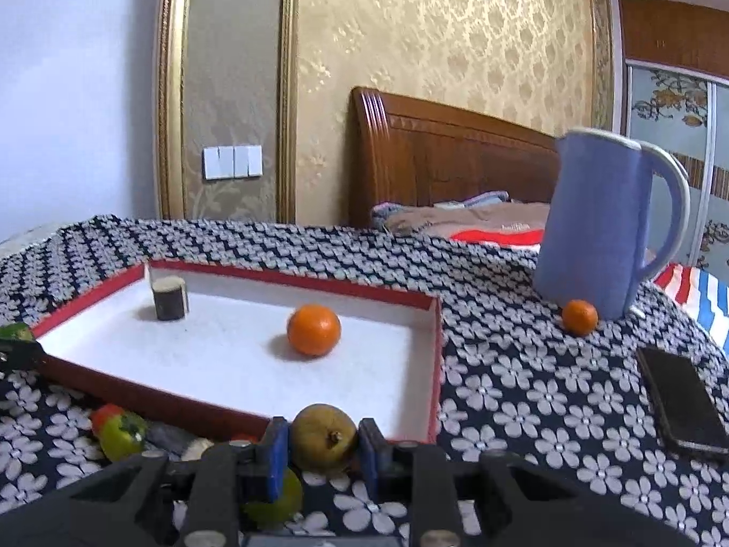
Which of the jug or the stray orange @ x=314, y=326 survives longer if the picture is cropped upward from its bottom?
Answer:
the jug
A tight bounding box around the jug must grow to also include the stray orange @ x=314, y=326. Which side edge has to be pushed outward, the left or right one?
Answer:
left
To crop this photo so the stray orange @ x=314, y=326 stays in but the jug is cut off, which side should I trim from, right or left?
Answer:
right
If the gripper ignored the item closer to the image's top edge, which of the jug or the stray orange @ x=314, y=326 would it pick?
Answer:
the stray orange
